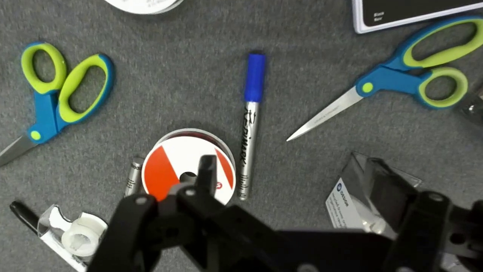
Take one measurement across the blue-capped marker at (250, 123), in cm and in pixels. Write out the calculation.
True span ≈ 16.1 cm
Opposite edges: (244, 199), (256, 53)
Span in pixels = √((256 - 244)² + (199 - 53)²) = 146 px
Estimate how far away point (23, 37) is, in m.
0.265
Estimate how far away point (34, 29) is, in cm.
26.3
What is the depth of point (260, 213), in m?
0.340
